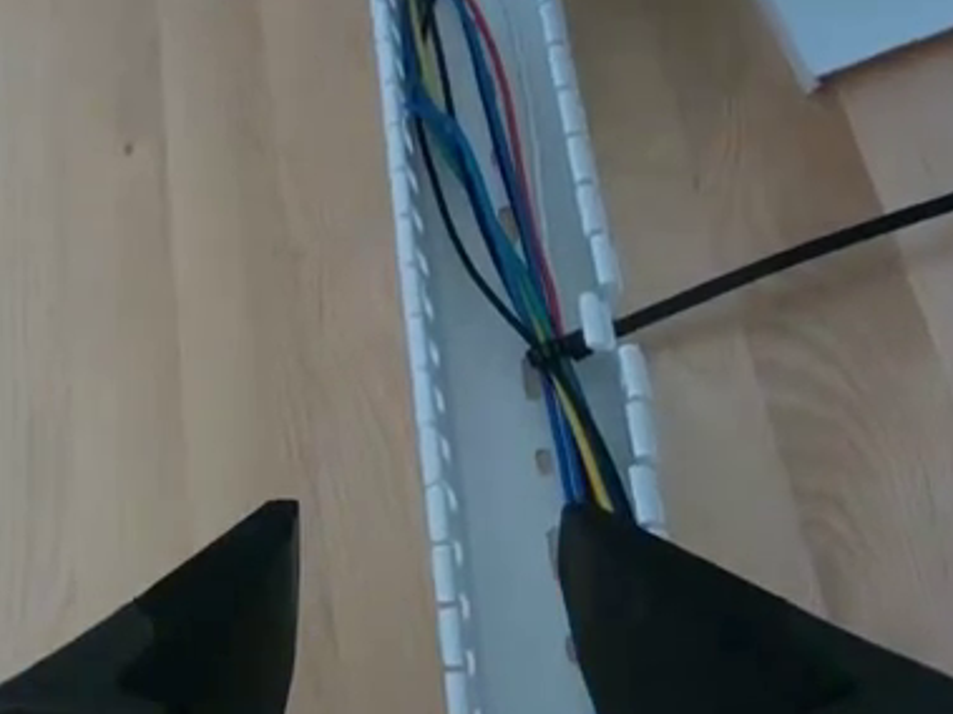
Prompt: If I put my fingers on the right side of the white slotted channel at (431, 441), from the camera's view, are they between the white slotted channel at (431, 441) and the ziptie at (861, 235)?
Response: yes

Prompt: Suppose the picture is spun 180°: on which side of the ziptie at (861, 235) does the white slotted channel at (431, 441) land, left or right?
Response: right

